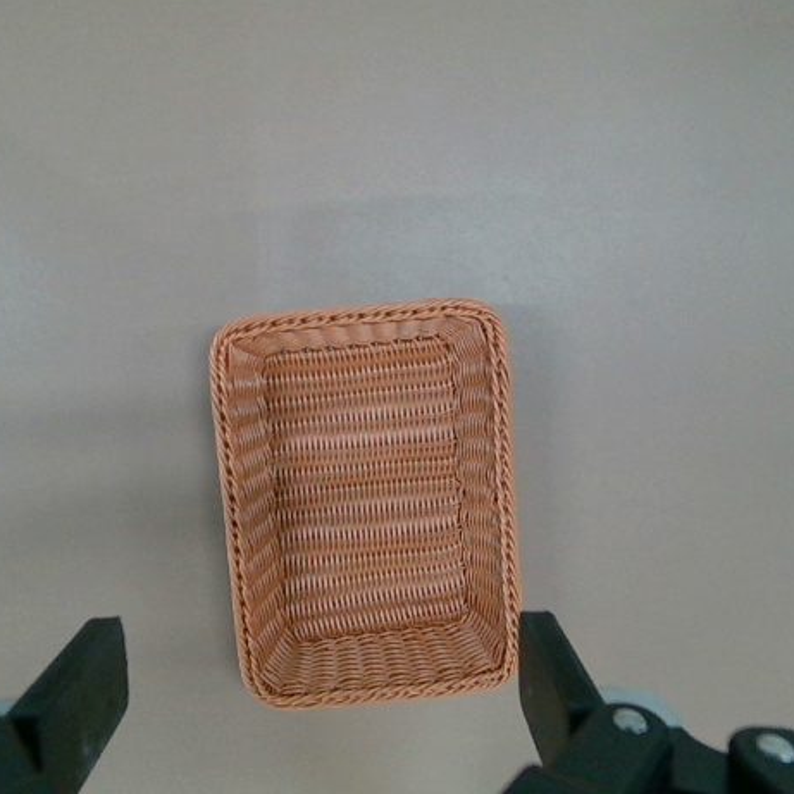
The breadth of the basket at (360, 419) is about 24.2 cm.
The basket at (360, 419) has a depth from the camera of 60.6 cm.
